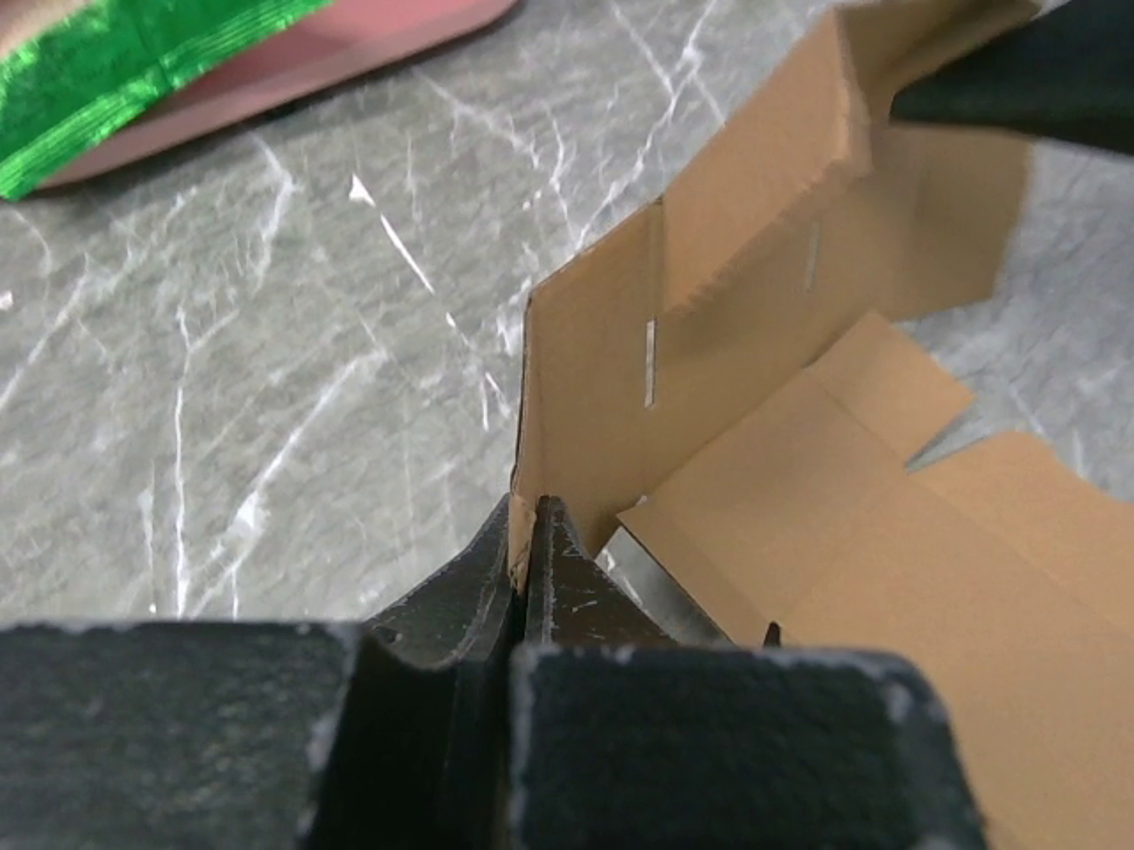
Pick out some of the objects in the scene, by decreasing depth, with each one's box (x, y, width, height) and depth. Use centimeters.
1. pink plastic tray: [44, 0, 473, 188]; 39.8 cm
2. green snack bag: [0, 0, 331, 200]; 31.5 cm

